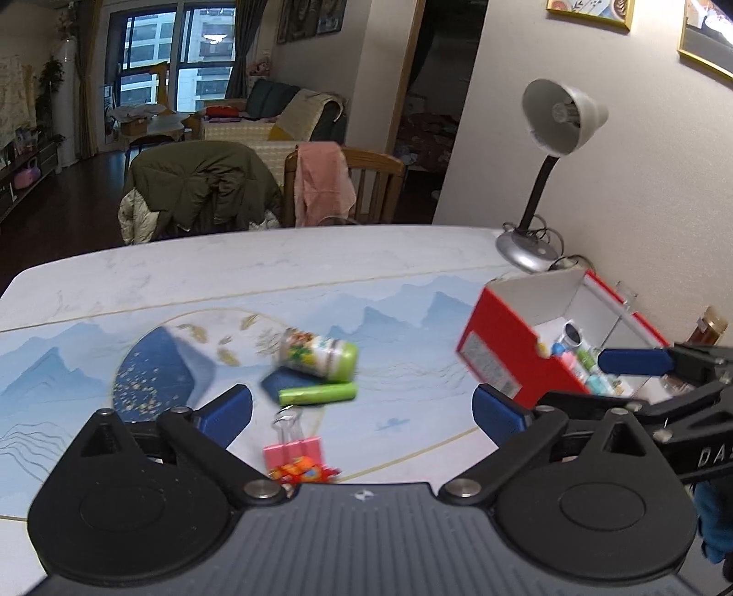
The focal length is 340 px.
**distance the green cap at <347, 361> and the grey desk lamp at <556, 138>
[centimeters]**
52.3

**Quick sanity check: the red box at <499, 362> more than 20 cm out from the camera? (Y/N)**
Y.

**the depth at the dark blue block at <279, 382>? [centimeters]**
36.1

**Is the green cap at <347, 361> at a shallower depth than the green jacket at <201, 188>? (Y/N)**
Y.

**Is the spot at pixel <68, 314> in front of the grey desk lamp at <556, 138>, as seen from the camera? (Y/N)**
Y.

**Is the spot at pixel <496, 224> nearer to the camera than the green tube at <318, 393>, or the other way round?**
green tube at <318, 393>

